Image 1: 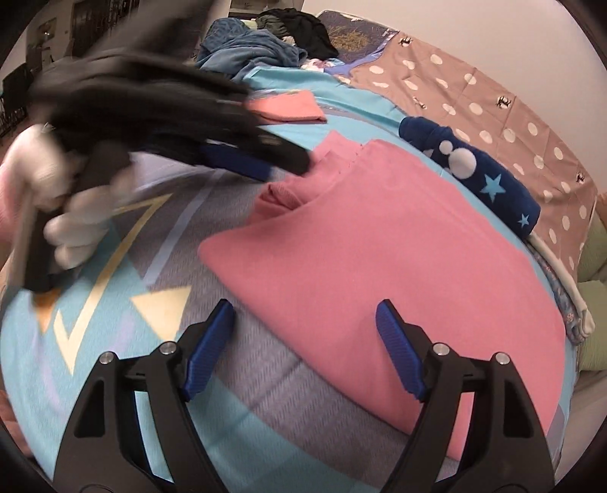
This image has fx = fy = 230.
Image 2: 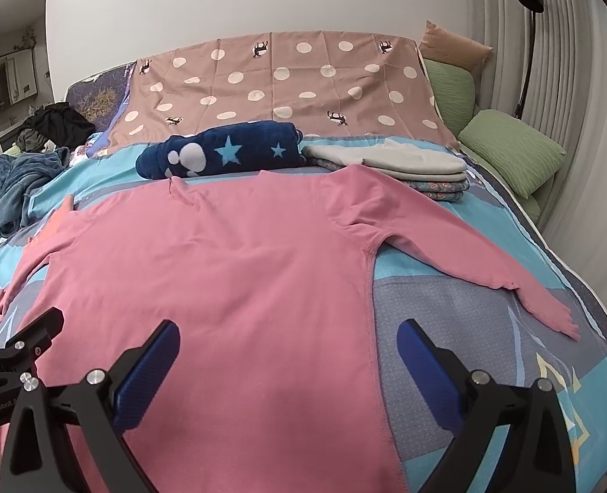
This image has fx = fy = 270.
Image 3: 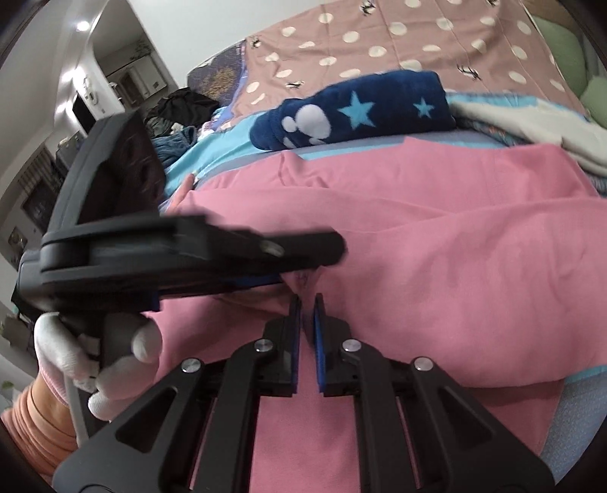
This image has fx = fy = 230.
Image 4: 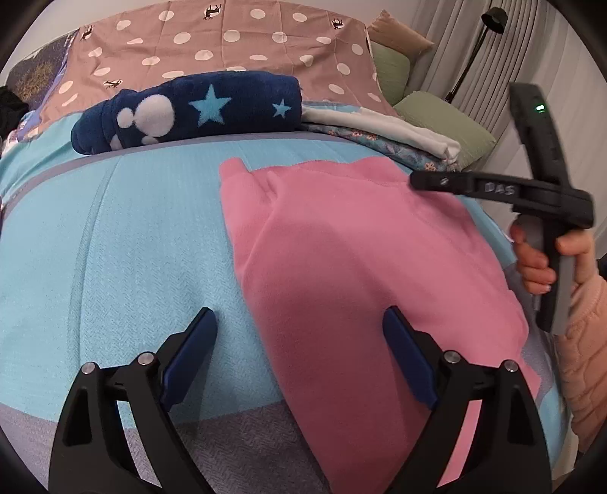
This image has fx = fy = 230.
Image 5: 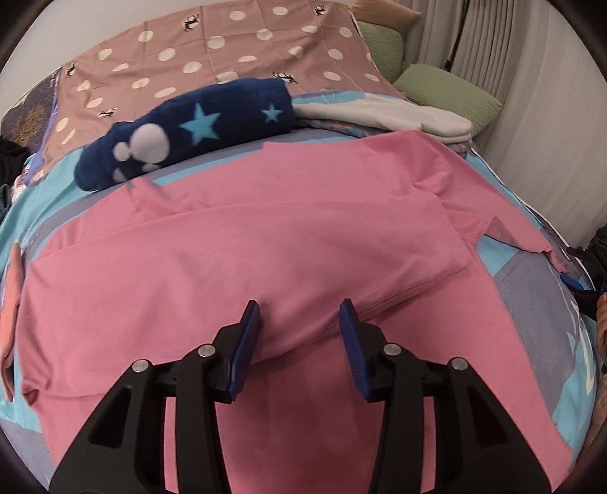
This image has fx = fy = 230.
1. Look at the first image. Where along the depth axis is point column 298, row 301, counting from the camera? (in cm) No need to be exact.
12 centimetres
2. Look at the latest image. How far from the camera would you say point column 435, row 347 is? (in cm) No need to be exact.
12 centimetres
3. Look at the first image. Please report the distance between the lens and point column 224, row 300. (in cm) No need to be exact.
11 centimetres
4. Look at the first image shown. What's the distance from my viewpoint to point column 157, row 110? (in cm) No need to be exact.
7 centimetres
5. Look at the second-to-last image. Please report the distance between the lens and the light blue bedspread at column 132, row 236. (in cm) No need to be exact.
12 centimetres
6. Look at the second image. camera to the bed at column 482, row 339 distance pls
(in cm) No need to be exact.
20 centimetres
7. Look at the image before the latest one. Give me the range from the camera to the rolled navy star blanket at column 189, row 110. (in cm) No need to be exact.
24 centimetres
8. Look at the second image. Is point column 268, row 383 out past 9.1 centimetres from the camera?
yep
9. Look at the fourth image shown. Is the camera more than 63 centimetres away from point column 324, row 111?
nope
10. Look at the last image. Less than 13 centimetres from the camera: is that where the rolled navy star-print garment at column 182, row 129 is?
nope
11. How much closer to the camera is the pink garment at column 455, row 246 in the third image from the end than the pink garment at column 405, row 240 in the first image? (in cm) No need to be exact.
5 centimetres
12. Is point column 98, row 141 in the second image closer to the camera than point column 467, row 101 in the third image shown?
nope
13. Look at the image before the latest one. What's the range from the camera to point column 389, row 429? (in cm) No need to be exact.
8 centimetres
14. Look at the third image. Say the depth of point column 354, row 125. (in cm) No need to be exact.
31 centimetres
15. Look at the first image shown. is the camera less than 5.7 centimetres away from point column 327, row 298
nope
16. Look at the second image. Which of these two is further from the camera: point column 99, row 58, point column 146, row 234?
point column 99, row 58
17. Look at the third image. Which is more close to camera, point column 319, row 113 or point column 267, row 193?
point column 267, row 193
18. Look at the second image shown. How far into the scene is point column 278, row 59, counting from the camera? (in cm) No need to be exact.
98 centimetres
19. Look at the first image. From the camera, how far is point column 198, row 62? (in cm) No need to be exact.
63 centimetres
